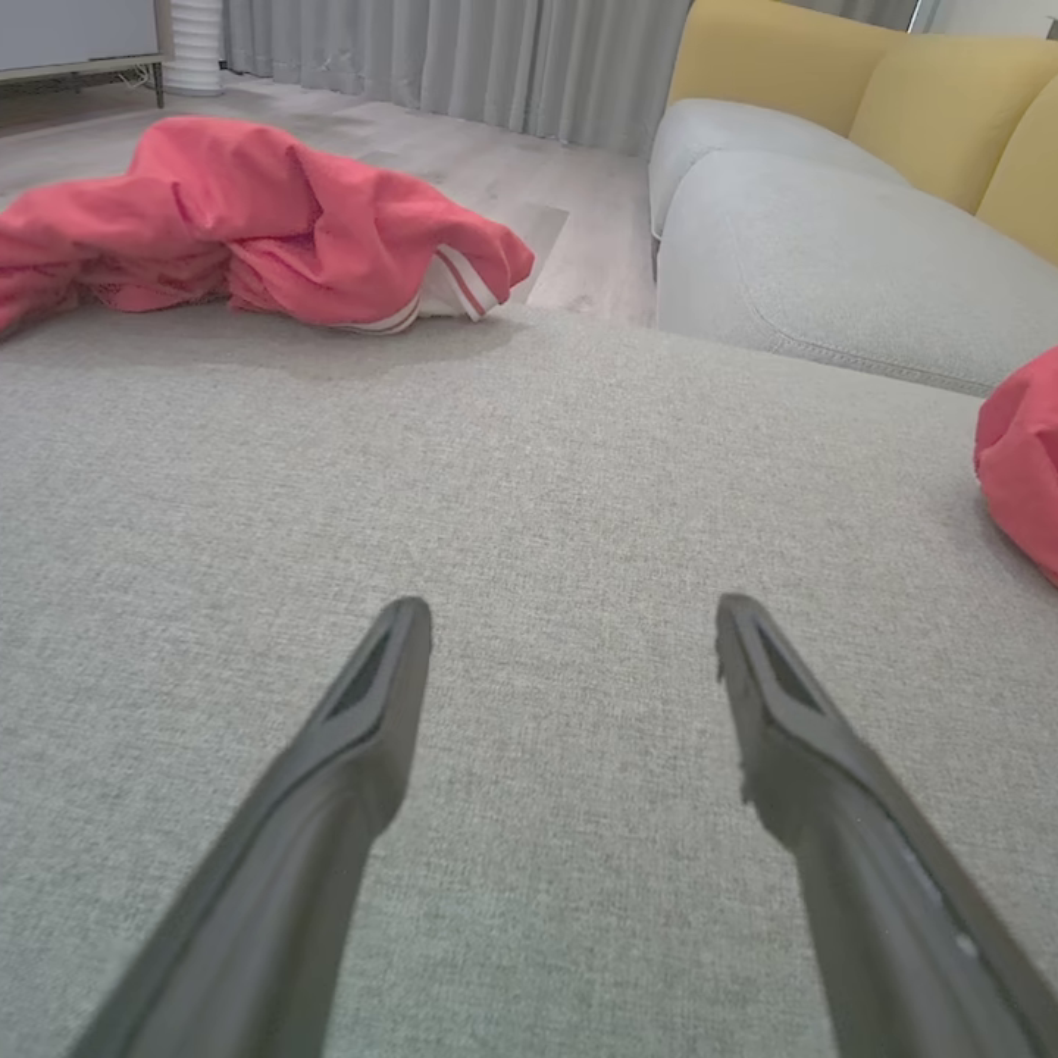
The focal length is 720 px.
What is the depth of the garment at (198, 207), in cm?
31.3
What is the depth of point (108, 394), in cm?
27.3
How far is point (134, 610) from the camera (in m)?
0.193
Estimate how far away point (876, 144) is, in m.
2.088
